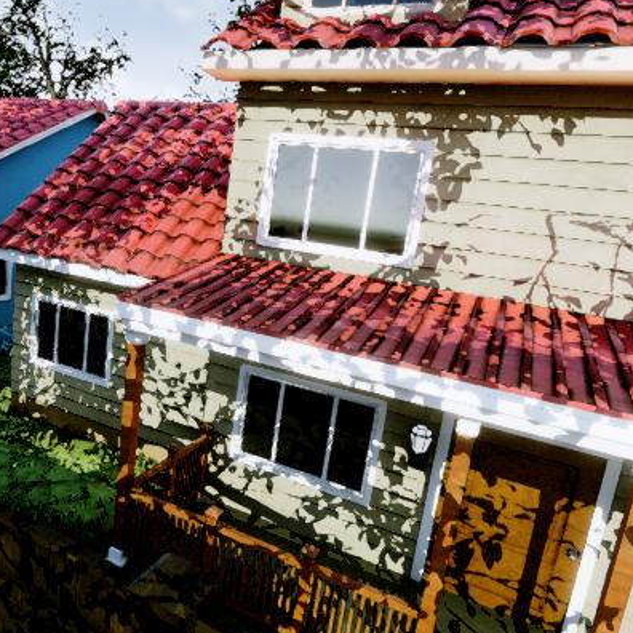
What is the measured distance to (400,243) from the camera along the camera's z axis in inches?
238

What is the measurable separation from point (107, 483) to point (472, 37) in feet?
35.0

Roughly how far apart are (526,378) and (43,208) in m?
8.71

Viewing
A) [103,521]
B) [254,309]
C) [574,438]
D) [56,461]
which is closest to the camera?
[574,438]

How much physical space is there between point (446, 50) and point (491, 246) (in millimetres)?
2022

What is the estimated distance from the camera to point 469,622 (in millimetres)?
5883

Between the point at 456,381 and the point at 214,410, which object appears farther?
the point at 214,410

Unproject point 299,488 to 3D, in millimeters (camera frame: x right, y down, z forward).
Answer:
(-257, 2274, 6809)

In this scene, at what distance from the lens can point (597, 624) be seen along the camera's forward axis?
407 cm

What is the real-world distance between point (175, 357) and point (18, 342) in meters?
3.71

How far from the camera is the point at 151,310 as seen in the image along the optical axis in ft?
15.8

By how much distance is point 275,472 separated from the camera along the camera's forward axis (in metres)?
6.89

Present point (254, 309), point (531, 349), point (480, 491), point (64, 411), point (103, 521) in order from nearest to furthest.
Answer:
point (531, 349), point (254, 309), point (480, 491), point (103, 521), point (64, 411)

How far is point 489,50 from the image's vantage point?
198 inches

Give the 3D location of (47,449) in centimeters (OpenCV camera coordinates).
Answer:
(-479, 237, 861)

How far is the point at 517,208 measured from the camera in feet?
18.3

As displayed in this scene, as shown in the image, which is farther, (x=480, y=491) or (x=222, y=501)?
(x=222, y=501)

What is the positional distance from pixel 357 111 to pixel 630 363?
12.3ft

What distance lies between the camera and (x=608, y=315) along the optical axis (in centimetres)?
542

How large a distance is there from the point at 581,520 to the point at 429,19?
5.47 m

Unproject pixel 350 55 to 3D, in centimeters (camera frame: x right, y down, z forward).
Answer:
(33, -275, 543)

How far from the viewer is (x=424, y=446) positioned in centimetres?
590

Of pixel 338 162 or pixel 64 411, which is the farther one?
pixel 64 411
